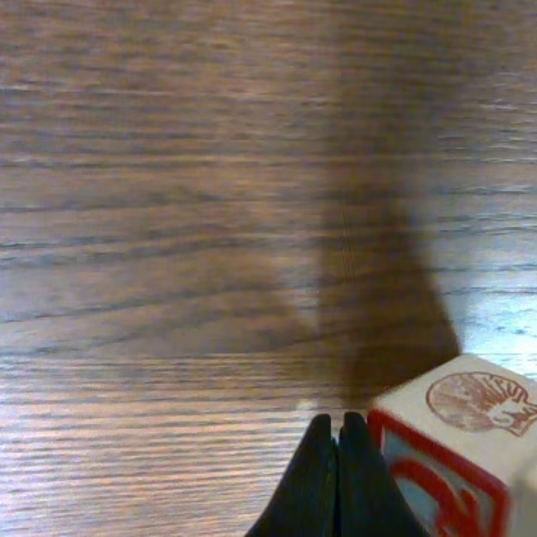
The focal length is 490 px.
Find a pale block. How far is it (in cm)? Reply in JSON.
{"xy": [464, 424], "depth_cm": 8.6}
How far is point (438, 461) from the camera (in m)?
0.081
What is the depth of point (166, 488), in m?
0.103
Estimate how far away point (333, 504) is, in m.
0.069
